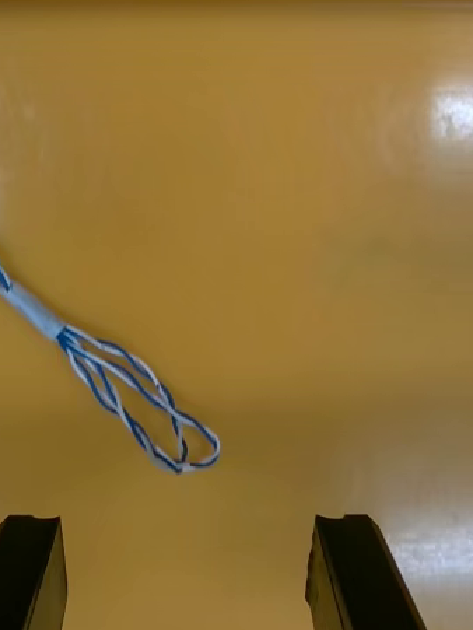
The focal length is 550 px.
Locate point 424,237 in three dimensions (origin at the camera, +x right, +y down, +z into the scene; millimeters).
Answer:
(52, -22, 157)

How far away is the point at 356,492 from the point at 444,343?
2.09 inches

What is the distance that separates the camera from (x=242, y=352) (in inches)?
6.32

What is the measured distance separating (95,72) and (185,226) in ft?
0.15

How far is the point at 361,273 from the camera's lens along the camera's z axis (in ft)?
0.52

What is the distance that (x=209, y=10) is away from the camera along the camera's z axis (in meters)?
0.13

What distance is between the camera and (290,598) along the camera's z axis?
0.19 metres

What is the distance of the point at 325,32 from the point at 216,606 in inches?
6.90

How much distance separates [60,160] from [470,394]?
0.14m

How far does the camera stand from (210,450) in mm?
168

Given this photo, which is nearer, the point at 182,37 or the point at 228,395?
the point at 182,37

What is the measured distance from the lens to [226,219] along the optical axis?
0.488 ft

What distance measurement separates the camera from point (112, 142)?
13.9 centimetres

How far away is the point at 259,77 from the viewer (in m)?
0.14

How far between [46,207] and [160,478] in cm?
8.6

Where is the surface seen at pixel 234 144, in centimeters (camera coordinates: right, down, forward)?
(-0.1, -4.5, 14.3)

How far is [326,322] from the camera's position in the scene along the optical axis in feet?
0.53

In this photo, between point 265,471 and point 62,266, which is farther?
point 265,471

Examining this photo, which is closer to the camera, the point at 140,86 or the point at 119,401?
the point at 140,86

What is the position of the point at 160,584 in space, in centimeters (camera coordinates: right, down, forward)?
(-2.4, 8.5, 18.1)
